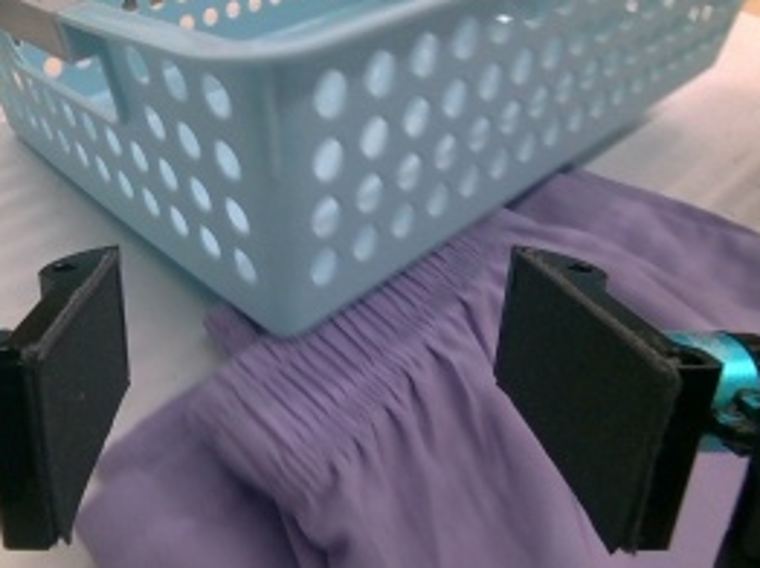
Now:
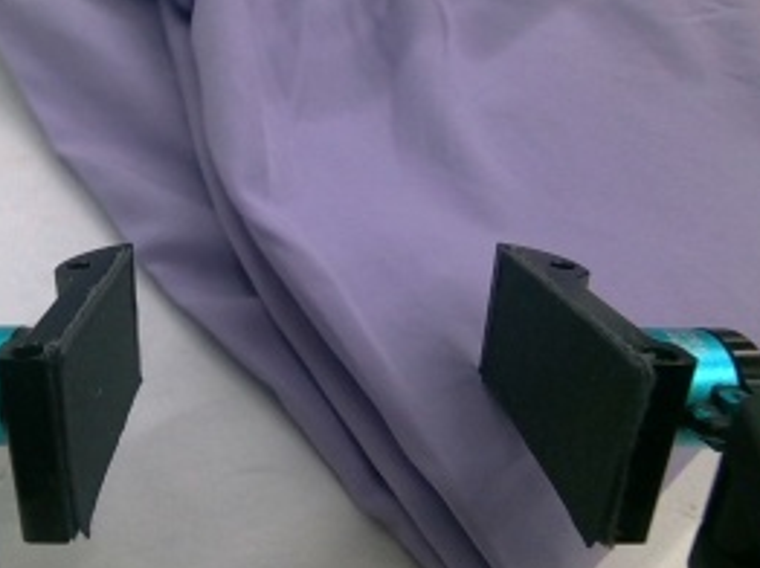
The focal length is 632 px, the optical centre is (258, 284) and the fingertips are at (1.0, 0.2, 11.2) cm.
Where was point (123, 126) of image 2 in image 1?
out of view
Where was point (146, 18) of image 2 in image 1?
[264, 536]
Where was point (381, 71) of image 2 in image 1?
[522, 563]
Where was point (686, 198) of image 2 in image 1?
out of view
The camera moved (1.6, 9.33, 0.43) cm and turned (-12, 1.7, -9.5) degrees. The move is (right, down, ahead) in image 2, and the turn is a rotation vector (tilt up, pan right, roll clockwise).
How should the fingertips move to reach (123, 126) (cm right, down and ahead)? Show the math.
Match in image 1: out of view, so can't triangulate
Depth by eye ≈ 13.8 cm
Right of the camera = (x - centre x) × depth / focal length = (123 - 258) × 13.8 / 632 = -2.9 cm
Down from the camera = (y - centre y) × depth / focal length = (126 - 284) × 13.8 / 632 = -3.5 cm
From the fingertips = (right, down, depth) - fingertips = (-2.9, -3.5, 13.8) - (1.0, 0.2, 11.2) = (-3.9, -3.7, 2.6) cm
Between the fingers? no
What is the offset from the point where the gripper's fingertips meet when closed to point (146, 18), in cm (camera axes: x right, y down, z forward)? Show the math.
Match in image 1: (264, 536)
Lens distortion: small
Corrected for the turn = (264, 536) rotated by (12, -1.7, 9.5) degrees = (217, 389)
Shift in y = 389 - 18 = 371 px
Pixels from centre = 389 - 284 = 105 px
Depth = (focal length × move down - pixels from centre × move ahead) / shift = (632 × 9.33 - 105 × 0.43) / 371 = (5896.56 - 45.15) / 371 = 5851.41 / 371 = 15.8 cm
Right of the camera = (x - centre x) × depth / focal length = (146 - 258) × 15.8 / 632 = -2.8 cm
Down from the camera = (y - centre y) × depth / focal length = (18 - 284) × 15.8 / 632 = -6.7 cm
From the fingertips = (right, down, depth) - fingertips = (-2.8, -6.7, 15.8) - (1.0, 0.2, 11.2) = (-3.8, -6.9, 4.6) cm
Between the fingers? no
